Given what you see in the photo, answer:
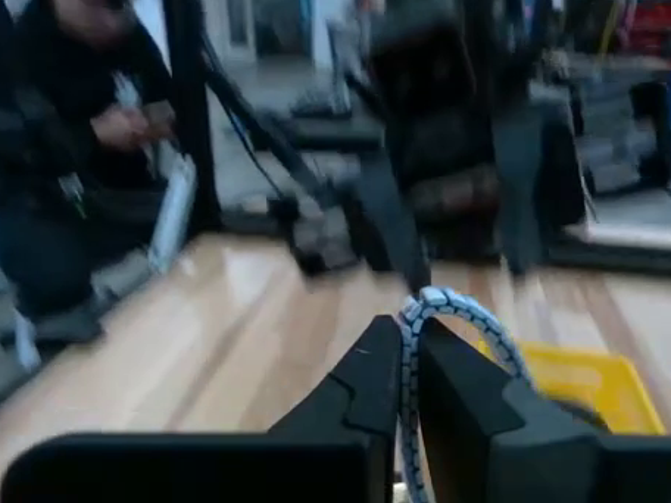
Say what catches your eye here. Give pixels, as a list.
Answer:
- white-and-blue cord (471,315)

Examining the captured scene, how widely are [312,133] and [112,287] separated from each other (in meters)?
0.605

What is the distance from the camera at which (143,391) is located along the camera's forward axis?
40.0 centimetres

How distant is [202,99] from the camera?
0.604 metres

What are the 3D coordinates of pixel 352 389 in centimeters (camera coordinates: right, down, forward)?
(0.3, 2.0, 7.1)

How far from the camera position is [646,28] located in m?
4.244

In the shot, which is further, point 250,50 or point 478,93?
point 250,50

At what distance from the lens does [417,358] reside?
0.306ft

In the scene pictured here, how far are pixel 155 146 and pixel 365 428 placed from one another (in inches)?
28.78

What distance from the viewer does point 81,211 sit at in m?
0.725

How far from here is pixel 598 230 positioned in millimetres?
679

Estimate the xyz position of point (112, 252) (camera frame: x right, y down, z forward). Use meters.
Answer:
(-0.311, 0.001, 0.685)

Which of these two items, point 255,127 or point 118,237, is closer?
point 255,127

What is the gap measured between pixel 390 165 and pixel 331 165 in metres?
0.865

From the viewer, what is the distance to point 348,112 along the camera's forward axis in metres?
1.103

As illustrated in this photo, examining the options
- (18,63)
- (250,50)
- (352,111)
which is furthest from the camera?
(250,50)

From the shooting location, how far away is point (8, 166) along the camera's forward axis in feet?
2.302

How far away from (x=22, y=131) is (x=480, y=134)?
687 mm
